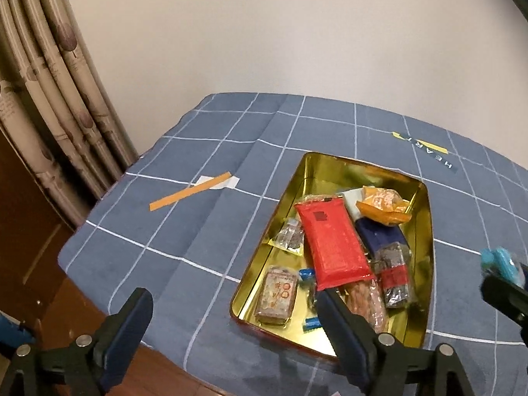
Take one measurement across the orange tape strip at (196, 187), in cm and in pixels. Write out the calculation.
Physical size ≈ 13.9 cm
Opposite edges: (149, 207), (231, 174)
Size in the image = sqrt((231 - 149)^2 + (207 - 174)^2) = 88 px
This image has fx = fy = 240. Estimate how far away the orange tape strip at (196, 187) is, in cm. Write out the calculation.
Depth = focal length * physical size / size in the image = 240 * 13.9 / 88 = 37.9 cm
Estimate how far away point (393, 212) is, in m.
0.216
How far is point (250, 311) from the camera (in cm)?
22.9
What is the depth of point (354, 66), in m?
0.393
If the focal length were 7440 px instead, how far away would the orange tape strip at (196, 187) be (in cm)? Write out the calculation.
Depth = focal length * physical size / size in the image = 7440 * 13.9 / 88 = 1175.2 cm
